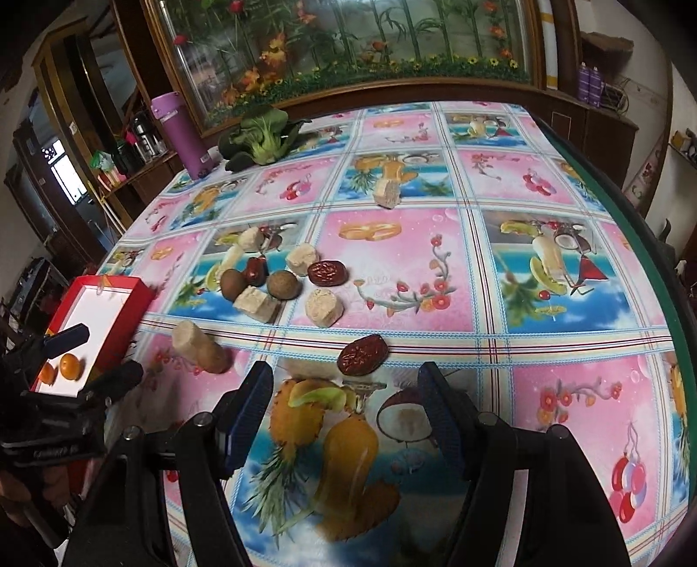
<question>Checking: how far is the spot at pixel (x=335, y=250) from my camera right now (millimeters)? Answer in JSON.</question>
<answer>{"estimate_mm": 218}</answer>
<question>Could you check if the spot at pixel (x=409, y=139) is closer to the camera than 200 mm? Answer in JSON.</question>
<answer>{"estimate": false}</answer>
<question>Depth reading at the spot at pixel (x=221, y=337) (millimeters)? Answer in JSON.</question>
<answer>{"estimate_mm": 187}</answer>
<question>distance camera the spot at pixel (x=224, y=329)
In millimeters, please. Answer in JSON.</question>
<answer>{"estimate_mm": 192}</answer>
<question>Check whether the distance from the camera to the spot at pixel (x=341, y=232) is below 300 mm. Answer in JSON.</question>
<answer>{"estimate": true}</answer>
<question>camera distance: the spot at pixel (x=185, y=323) less than the spot at pixel (x=366, y=404)? Answer in JSON.</question>
<answer>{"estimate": false}</answer>
